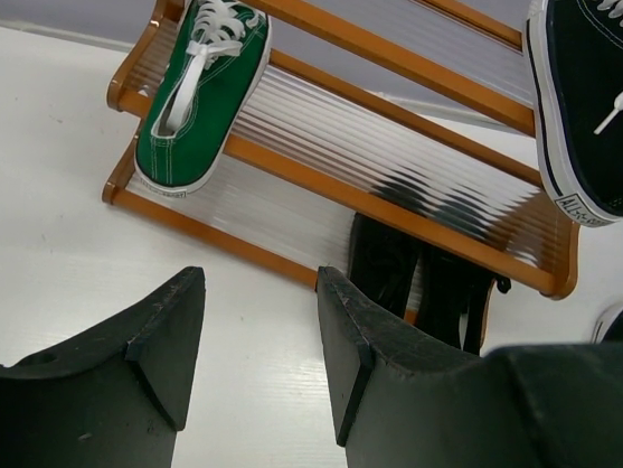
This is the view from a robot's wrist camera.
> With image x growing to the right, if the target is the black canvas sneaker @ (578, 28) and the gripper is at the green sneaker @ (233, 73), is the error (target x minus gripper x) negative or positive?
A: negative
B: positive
B
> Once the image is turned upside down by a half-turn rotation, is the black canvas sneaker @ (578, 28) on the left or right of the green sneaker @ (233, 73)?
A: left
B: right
A
